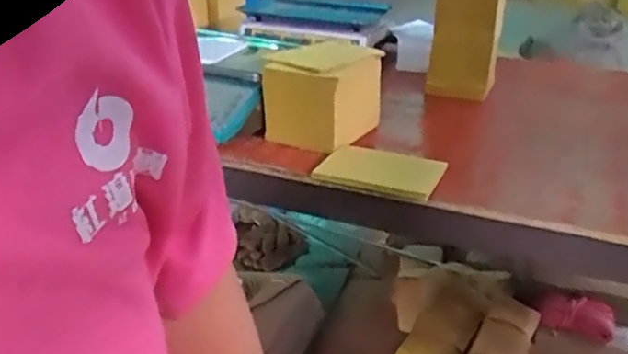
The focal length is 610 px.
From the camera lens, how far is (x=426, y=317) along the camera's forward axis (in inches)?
41.23

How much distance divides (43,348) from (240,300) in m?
0.24

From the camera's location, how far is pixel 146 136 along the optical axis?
0.819 ft

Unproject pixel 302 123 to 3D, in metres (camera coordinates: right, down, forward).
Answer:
(-0.018, -0.078, 0.893)

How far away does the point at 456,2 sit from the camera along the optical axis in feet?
3.55

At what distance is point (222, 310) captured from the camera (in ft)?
1.40

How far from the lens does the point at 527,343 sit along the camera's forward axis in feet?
3.26

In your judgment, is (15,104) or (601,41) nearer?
(15,104)

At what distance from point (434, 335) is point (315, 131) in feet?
1.33

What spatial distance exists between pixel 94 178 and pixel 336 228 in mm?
1323

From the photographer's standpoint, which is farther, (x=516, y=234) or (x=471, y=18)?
(x=471, y=18)

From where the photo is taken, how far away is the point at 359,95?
936 mm

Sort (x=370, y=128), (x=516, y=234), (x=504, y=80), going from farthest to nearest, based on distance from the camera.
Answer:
(x=504, y=80)
(x=370, y=128)
(x=516, y=234)

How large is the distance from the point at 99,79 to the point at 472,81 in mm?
969

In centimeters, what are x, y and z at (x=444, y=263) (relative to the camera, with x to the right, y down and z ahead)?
(28.1, 18.6, 131.2)

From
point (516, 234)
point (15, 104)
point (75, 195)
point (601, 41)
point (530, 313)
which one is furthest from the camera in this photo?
point (601, 41)

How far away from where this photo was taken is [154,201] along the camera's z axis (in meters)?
0.27

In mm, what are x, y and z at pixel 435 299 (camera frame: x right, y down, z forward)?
(217, 219, 1090)

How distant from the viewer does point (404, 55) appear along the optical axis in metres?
1.32

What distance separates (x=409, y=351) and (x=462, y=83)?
48.2cm

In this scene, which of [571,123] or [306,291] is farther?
[306,291]

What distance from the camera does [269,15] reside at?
4.196 ft

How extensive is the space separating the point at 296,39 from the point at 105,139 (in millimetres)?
1052
